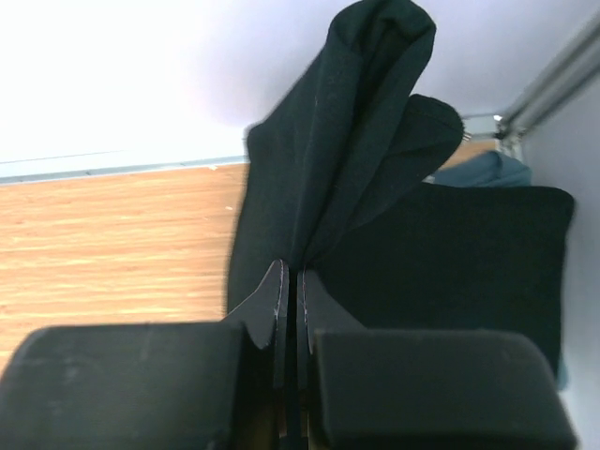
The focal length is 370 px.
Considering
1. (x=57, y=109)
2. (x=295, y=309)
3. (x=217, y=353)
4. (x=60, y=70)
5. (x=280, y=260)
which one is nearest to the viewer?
(x=217, y=353)

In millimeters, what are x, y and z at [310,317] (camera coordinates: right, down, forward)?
(2, 22, 86)

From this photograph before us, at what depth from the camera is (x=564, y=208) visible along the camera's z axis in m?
0.34

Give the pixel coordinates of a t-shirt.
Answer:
(356, 141)

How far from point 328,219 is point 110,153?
1.407ft

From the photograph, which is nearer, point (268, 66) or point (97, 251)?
point (268, 66)

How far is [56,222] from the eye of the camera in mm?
462

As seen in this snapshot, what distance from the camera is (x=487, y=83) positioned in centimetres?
35.6

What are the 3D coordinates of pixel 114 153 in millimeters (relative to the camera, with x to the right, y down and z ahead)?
(-238, -91, 466)

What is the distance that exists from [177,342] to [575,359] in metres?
0.43

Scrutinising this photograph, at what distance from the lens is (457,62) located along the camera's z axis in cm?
31.6

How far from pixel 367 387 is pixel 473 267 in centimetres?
35.1

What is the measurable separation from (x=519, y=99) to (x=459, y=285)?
21.2cm

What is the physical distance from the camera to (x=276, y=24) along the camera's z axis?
0.846 feet

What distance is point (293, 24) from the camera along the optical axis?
259mm

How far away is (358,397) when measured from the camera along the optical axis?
0.03 metres

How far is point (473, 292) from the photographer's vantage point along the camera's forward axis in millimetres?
341

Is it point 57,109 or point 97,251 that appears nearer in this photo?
point 57,109
